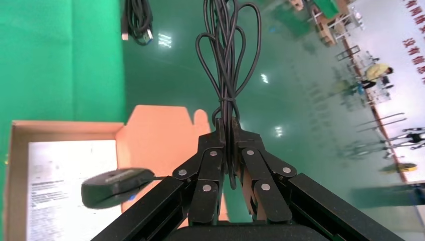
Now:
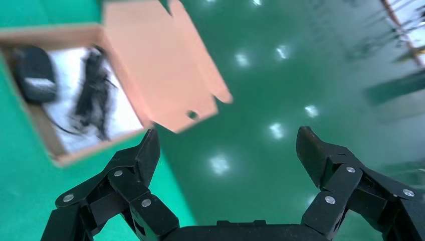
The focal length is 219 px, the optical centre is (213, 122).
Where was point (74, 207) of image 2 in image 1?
on the gripper
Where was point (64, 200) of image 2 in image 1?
on the gripper
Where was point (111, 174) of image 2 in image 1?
on the gripper
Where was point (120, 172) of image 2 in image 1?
on the gripper
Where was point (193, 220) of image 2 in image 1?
out of view
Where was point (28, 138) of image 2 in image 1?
out of view
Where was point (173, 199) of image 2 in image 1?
out of view
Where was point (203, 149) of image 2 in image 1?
out of view
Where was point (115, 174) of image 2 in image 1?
on the gripper
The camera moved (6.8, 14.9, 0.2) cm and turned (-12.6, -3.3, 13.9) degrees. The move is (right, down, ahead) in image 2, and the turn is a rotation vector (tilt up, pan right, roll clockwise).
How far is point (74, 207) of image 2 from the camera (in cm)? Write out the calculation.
In image 1: it moves with the camera, so can't triangulate
Depth by eye: about 8.2 cm
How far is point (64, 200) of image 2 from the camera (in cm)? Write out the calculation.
In image 1: it moves with the camera, so can't triangulate
Depth by eye: about 8.6 cm
